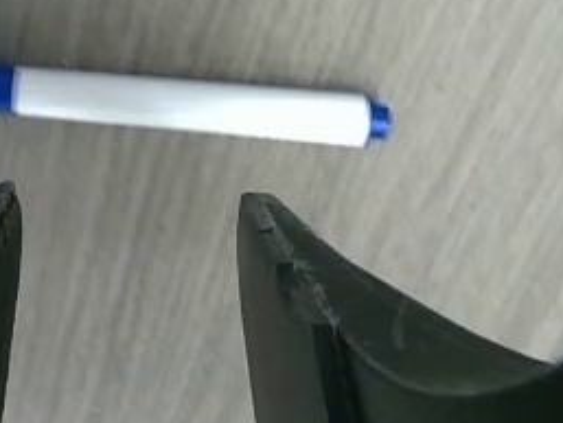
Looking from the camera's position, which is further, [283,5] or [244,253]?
[283,5]

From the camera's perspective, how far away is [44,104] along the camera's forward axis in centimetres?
15.8

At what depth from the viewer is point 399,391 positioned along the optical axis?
6.2 cm

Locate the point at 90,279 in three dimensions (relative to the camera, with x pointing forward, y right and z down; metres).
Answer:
(0.193, -0.043, 0.015)

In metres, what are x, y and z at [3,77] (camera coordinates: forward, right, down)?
(0.154, -0.052, -0.025)

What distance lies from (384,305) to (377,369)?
0.024m

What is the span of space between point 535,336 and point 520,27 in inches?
3.17

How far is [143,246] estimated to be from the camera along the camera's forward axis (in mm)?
189

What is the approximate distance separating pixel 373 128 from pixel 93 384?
95mm

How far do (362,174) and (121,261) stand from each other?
0.183 ft

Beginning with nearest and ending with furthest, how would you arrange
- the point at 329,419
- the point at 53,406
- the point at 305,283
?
the point at 329,419, the point at 305,283, the point at 53,406

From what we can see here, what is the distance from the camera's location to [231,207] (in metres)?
0.185

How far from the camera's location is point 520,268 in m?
0.202

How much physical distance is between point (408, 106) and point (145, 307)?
0.245 ft

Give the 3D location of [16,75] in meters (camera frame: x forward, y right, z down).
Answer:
(0.155, -0.050, -0.025)

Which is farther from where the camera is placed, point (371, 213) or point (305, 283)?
point (371, 213)

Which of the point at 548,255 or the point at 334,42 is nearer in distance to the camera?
the point at 334,42

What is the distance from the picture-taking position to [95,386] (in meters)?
0.213

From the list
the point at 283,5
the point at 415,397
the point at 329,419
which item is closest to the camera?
the point at 415,397

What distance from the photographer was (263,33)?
16.2 cm

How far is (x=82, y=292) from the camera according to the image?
19.4 centimetres

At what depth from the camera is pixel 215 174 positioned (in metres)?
0.179

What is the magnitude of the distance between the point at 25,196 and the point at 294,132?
58 mm
